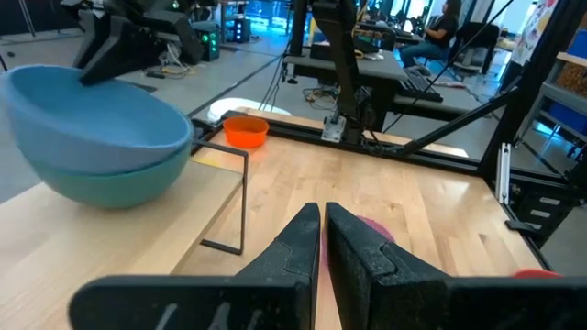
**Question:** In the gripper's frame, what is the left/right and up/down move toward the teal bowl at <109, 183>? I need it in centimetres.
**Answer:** 16.8 cm to the left, 4.2 cm down

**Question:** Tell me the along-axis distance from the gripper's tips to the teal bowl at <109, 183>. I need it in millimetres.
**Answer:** around 132 mm

